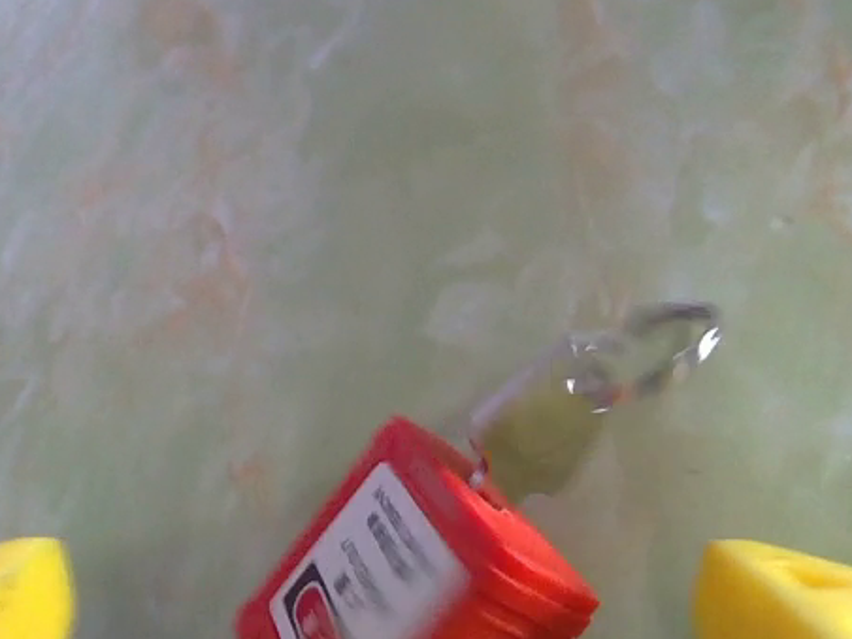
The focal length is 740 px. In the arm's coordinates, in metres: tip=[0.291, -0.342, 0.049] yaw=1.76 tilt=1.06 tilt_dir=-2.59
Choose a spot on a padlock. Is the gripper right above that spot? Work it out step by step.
Padlock: pixel (408, 613)
Spot straight below the gripper: (418, 540)
Offset right in the image ≈ -0.002 m
Offset up in the image ≈ -0.010 m
Image right, in the arm's axes = (cos(yaw), sin(yaw)) = (cos(1.76), sin(1.76)) = (-0.188, 0.982)
Image up, in the arm's axes = (-sin(yaw), cos(yaw)) = (-0.982, -0.188)
Move = offset right × image right + offset up × image up = -0.002 × (-0.188, 0.982) + (-0.010) × (-0.982, -0.188) = (0.010, 0.000) m
New position = tip + move = (0.291, -0.342) + (0.010, 0.000) = (0.301, -0.342) m
Distance to move = √(0.010² + 0.000²) = 0.010 m
Lined up (within 0.02 m)? 0.010 < 0.02, so yes
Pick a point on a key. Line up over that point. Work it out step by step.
Key: pixel (607, 376)
Spot straight below the gripper: (418, 540)
Offset right in the image ≈ 0.022 m
Offset up in the image ≈ 0.027 m
Image right, in the arm's axes = (cos(yaw), sin(yaw)) = (cos(1.76), sin(1.76)) = (-0.188, 0.982)
Image up, in the arm's axes = (-sin(yaw), cos(yaw)) = (-0.982, -0.188)
Move = offset right × image right + offset up × image up = 0.022 × (-0.188, 0.982) + 0.027 × (-0.982, -0.188) = (-0.031, 0.017) m
New position = tip + move = (0.291, -0.342) + (-0.031, 0.017) = (0.260, -0.325) m
Distance to move = √((-0.031)² + 0.017²) = 0.035 m
Lined up to begin with (within 0.02 m)? 0.035 ≥ 0.02, so no
